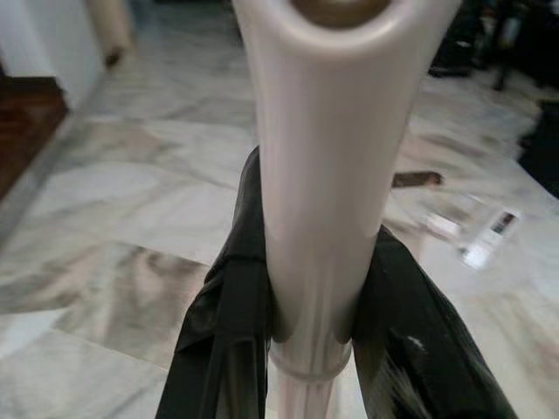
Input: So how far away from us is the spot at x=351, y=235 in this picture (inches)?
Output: About 2.4 inches
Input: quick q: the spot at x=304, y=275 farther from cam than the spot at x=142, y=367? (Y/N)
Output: N
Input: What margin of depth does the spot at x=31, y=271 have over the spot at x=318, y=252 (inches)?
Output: About 35.7 inches
